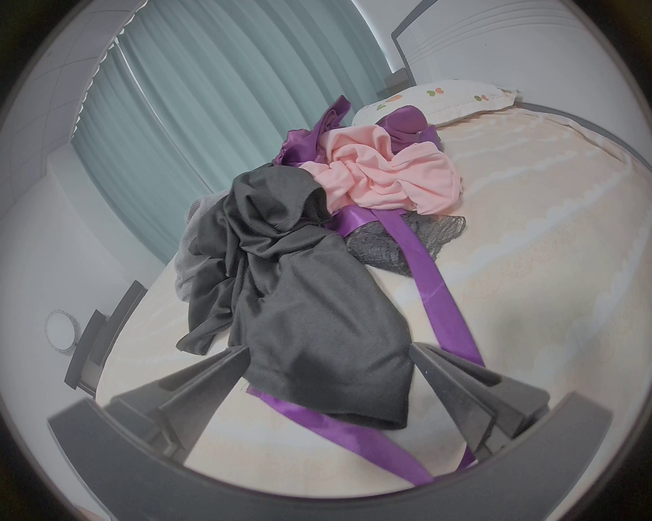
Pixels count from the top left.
estimated depth of the point at 347,398: 3.1 inches
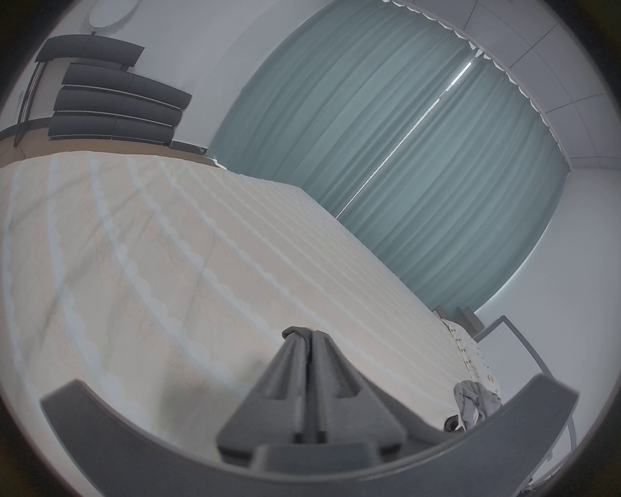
estimated depth of the point at 340,105: 44.4 inches
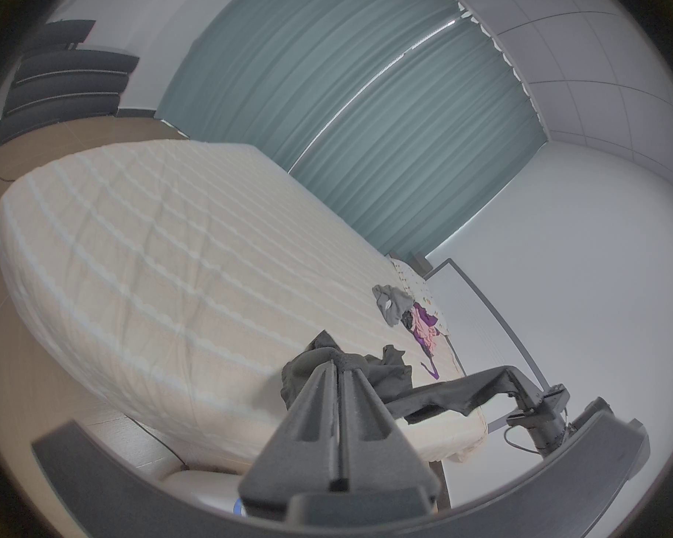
estimated depth of the point at 420,167: 61.9 inches
